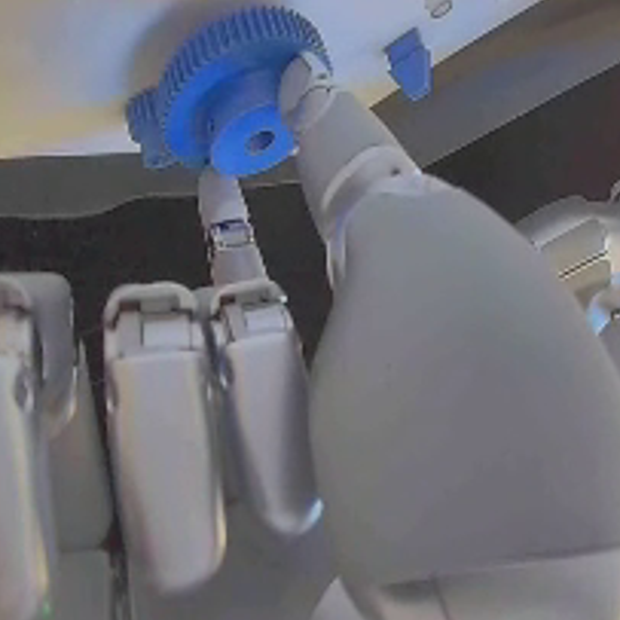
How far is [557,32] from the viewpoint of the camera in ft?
0.824

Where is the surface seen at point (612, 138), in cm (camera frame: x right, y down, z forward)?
(46.9, -20.0, 50.5)

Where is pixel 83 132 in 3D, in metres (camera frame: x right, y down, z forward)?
(-0.096, -0.057, 0.152)

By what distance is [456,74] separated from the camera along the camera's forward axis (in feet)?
0.902

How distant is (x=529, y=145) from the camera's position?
576 millimetres

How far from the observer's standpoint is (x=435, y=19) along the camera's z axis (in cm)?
17.9

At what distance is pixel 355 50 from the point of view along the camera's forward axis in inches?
7.20

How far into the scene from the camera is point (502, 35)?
8.93 inches

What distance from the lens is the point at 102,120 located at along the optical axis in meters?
0.150

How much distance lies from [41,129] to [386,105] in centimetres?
23.2

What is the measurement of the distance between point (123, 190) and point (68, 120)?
101 millimetres

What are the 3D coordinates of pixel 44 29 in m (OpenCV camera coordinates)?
(-0.076, -0.059, 0.090)

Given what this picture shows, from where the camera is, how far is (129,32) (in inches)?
4.30

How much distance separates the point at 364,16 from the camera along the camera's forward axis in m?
0.156

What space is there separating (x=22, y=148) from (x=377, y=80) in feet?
0.636
